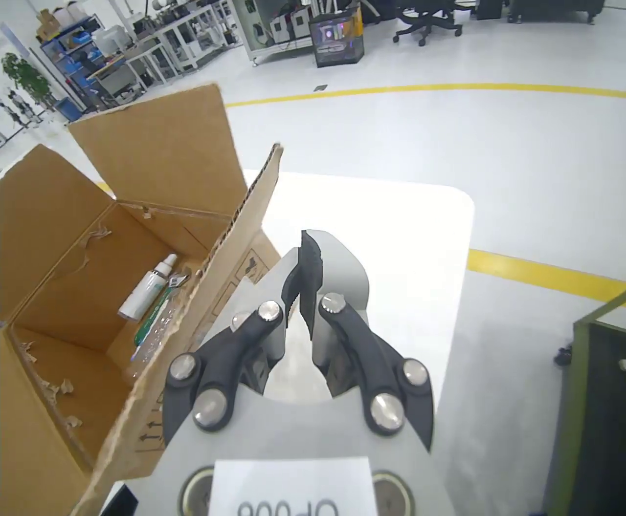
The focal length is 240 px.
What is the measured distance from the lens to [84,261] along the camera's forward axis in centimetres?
35.5

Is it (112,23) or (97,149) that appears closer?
(97,149)

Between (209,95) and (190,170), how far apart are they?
0.276 ft

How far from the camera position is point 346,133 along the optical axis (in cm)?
162.7

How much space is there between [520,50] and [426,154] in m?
1.542

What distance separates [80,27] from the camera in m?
3.835

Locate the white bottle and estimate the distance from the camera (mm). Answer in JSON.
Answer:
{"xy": [147, 288], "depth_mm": 420}

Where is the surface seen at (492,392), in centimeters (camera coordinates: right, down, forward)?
(57.8, 42.7, 66.1)

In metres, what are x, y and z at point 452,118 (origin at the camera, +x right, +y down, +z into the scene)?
(0.944, -0.832, 1.401)

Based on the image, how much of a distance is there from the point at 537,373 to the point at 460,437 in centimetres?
30.9

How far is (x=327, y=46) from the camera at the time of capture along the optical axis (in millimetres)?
2300

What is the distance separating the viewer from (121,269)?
0.404 metres

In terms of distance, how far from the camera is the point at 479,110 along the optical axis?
1.376m

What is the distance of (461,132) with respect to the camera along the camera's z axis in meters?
1.315

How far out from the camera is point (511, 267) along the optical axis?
0.837 metres

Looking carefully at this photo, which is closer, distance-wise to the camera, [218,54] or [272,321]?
[272,321]

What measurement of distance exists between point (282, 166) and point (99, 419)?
5.227 ft

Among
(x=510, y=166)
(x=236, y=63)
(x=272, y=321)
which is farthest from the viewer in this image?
(x=236, y=63)
